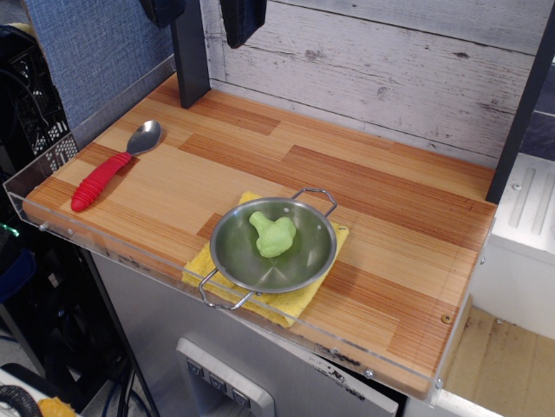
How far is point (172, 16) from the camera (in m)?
0.32
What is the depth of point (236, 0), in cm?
26.8
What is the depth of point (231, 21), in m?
0.28
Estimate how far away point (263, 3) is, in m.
0.29
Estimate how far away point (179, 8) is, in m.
0.33
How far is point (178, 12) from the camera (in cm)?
32.7
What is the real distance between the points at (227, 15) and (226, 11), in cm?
0.2
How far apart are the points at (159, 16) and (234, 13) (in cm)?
6.3
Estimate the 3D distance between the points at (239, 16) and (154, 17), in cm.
6.6
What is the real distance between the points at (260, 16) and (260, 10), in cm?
0.3
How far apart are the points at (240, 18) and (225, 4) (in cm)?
1.0
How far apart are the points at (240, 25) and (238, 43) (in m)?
0.01
